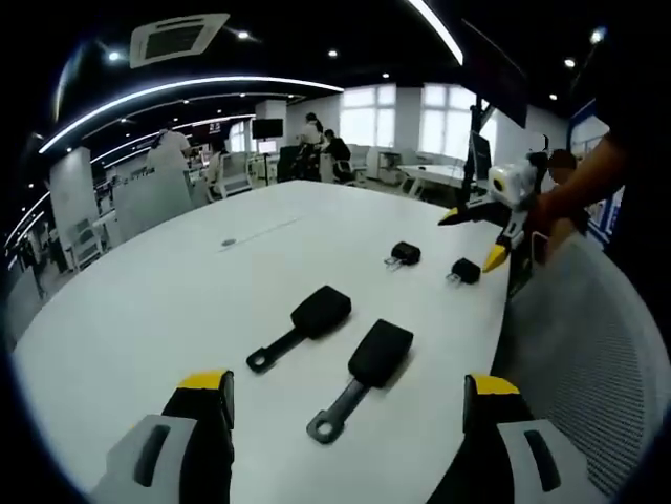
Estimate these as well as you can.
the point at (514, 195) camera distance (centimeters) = 25.6
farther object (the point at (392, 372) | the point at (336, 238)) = point at (336, 238)
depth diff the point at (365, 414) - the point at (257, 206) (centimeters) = -53.4
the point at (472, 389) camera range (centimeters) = 7.7
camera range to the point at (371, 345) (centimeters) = 22.2
